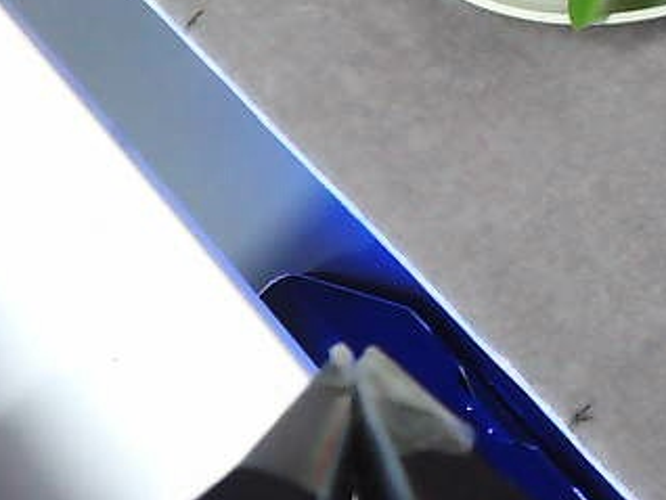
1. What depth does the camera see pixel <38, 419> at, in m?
0.377 m.
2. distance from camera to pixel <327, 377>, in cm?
12.3 cm.
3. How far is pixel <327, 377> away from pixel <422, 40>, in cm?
approx 25.1 cm
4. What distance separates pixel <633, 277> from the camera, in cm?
Roughly 31.1 cm.
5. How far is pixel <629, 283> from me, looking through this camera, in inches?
Maybe 12.2 in.
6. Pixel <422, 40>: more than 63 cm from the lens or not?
Nope
